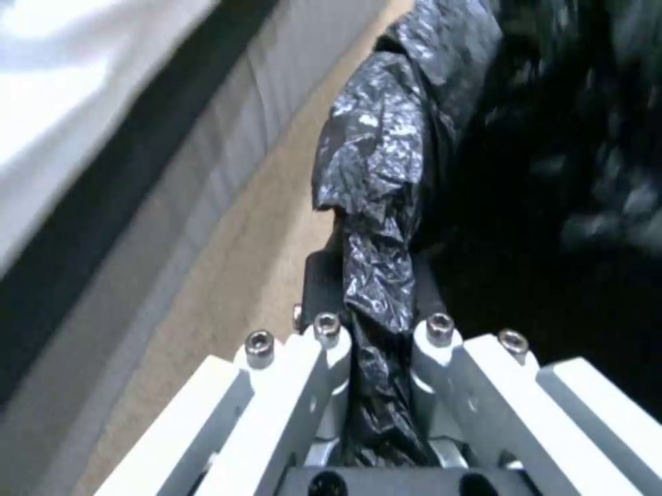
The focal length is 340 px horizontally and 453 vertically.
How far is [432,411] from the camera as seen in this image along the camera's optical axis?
98 millimetres

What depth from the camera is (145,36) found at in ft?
0.773

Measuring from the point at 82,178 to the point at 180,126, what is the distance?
0.114 m

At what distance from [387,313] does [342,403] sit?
2.4 cm

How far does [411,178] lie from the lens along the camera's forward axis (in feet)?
0.389

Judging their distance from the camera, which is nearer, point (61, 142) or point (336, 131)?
point (336, 131)

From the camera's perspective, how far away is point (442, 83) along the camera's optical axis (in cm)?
13.4

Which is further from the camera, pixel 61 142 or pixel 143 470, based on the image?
pixel 61 142

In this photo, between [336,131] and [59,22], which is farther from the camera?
[59,22]

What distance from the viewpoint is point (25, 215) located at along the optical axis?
0.187m

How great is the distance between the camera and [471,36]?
0.456 feet

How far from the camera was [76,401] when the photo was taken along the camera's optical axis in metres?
0.366

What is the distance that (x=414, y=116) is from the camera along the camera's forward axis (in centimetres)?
12.7

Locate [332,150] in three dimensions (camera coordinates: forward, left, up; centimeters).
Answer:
(12.0, -0.1, 2.6)

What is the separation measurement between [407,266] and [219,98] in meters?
0.345

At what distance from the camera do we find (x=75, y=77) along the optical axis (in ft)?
0.647

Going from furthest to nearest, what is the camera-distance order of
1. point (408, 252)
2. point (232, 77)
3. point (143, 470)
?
point (232, 77), point (408, 252), point (143, 470)

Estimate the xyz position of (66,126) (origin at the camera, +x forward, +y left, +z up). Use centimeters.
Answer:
(19.7, 15.6, 5.4)

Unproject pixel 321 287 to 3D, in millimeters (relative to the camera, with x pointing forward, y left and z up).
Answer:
(115, 3, -10)

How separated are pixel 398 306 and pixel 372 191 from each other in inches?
1.22

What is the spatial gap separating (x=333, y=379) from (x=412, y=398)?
25 mm

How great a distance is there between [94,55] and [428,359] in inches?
9.23

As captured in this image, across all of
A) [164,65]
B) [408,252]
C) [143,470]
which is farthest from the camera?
[164,65]
